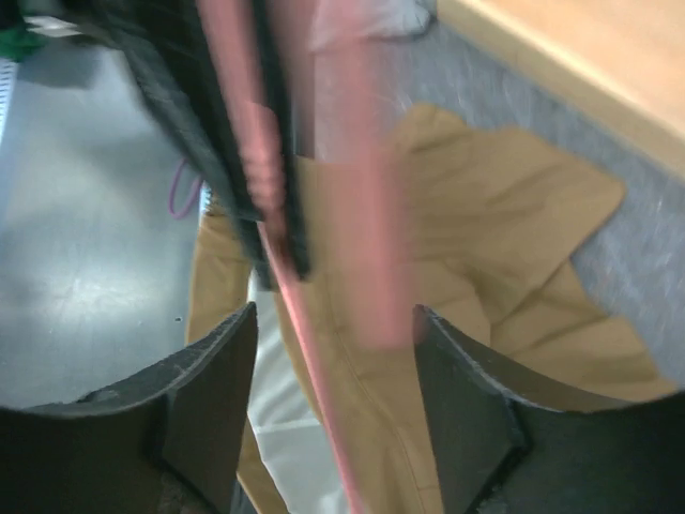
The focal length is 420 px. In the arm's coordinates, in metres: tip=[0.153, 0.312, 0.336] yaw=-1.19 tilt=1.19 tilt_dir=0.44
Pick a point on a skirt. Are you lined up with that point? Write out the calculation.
Skirt: pixel (492, 214)
Where the gripper would land if it went straight down: (382, 370)
Offset right in the image: about 0.132 m
Offset up in the image: about 0.168 m
Image right, in the arm's axes = (cos(yaw), sin(yaw)) = (cos(-1.19), sin(-1.19)) = (0.372, -0.928)
Image up, in the arm's axes = (-sin(yaw), cos(yaw)) = (0.928, 0.372)
Move = offset right * image right + offset up * image up = 0.132 * (0.372, -0.928) + 0.168 * (0.928, 0.372) = (0.205, -0.060) m
Goal = tip + move = (0.153, 0.312) + (0.205, -0.060) = (0.358, 0.252) m
Length of the move = sqrt(0.205^2 + (-0.060)^2) = 0.214 m
Lined up (within 0.02 m)? 0.214 >= 0.02, so no
